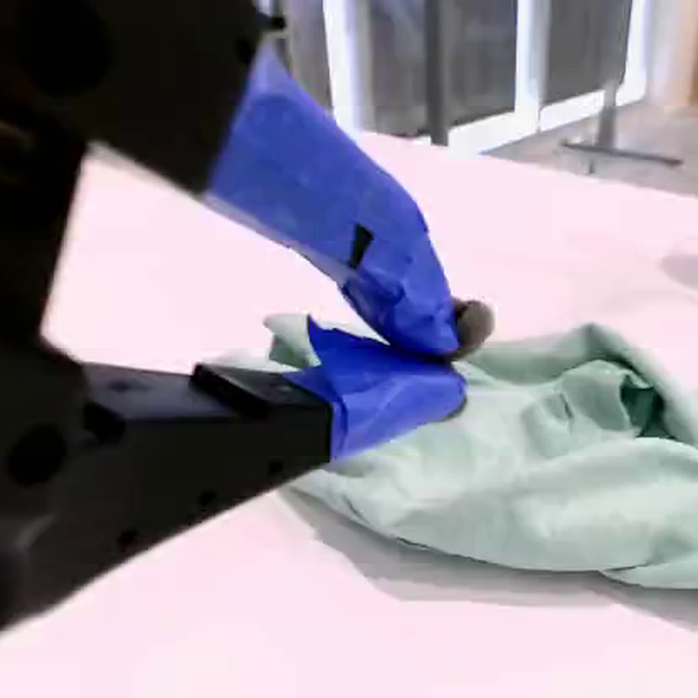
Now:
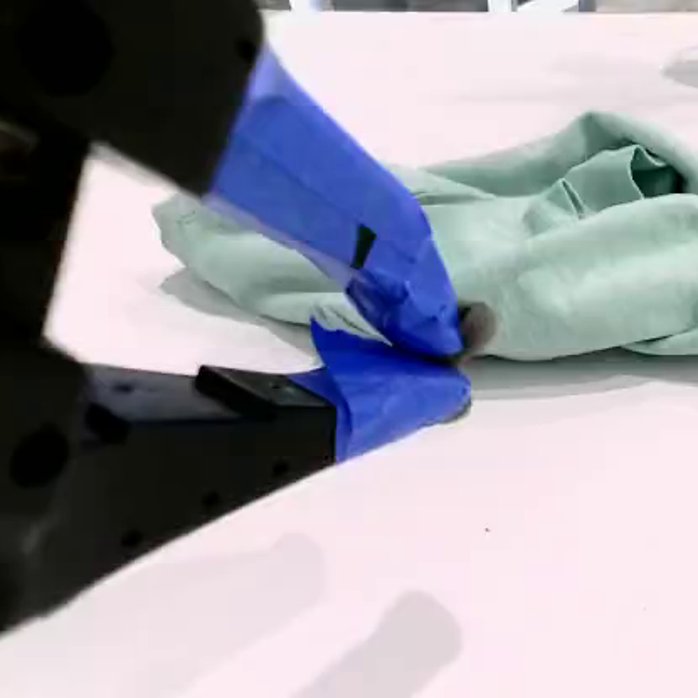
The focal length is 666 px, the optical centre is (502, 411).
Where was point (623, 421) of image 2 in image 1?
[587, 653]
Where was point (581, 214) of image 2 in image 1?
[571, 422]
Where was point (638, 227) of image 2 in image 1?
[618, 464]
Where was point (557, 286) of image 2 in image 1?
[543, 513]
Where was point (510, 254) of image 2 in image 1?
[505, 479]
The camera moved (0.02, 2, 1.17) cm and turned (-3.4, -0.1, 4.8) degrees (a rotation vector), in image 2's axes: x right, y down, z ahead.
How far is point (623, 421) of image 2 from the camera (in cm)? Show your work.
Match in image 1: (587, 653)
Lens distortion: small
Without the rotation = (587, 653) rotated by (3.4, 0.1, -4.8) degrees = (604, 601)
Shift in y = 601 − 421 = 180 px
Pixels from centre = 601 − 411 = 190 px
Depth = (focal length × move down − pixels from centre × move ahead) / shift = (666 × 2 − 190 × 1.17) / 180 = (1332 − 222.3) / 180 = 1109.7 / 180 = 6.2 cm
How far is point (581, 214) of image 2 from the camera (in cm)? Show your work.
Match in image 1: (571, 422)
Lens distortion: small
Without the rotation = (571, 422) rotated by (3.4, 0.1, -4.8) degrees = (571, 377)
Shift in y = 377 − 214 = 163 px
Pixels from centre = 377 − 411 = -34 px
Depth = (focal length × move down − pixels from centre × move ahead) / shift = (666 × 2 − (-34) × 1.17) / 163 = (1332 − (-39.78)) / 163 = 1371.78 / 163 = 8.4 cm
